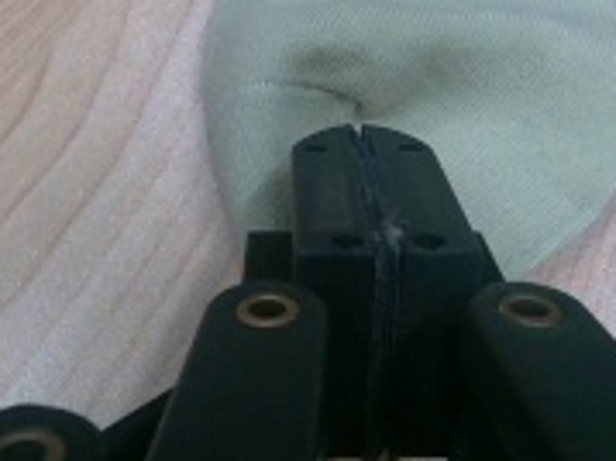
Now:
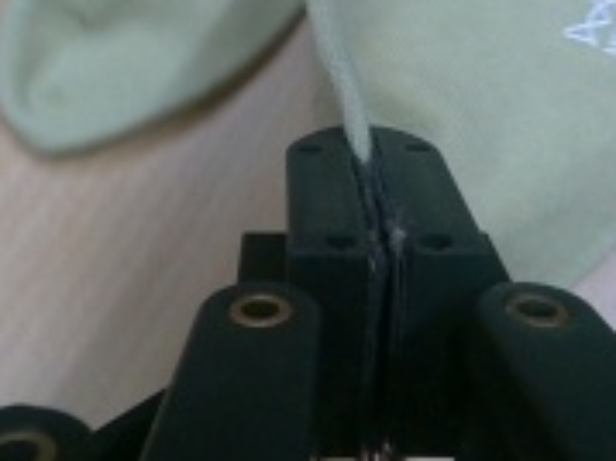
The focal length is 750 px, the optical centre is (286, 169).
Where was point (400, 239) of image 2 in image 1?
on the gripper
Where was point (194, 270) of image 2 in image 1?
hidden
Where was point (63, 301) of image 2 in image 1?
hidden
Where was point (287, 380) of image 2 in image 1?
on the gripper
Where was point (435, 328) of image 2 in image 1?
on the gripper
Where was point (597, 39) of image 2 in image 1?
out of view
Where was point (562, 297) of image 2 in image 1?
on the gripper
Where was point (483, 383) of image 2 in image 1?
on the gripper
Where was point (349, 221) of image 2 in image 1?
on the gripper
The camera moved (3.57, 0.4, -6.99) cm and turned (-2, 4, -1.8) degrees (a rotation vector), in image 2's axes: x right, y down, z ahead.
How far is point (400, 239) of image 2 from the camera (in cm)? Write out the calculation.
In image 1: it moves with the camera, so can't triangulate
Depth ≈ 8.6 cm
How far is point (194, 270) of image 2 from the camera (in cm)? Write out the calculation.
In image 1: hidden, so can't triangulate
Depth ≈ 17.5 cm
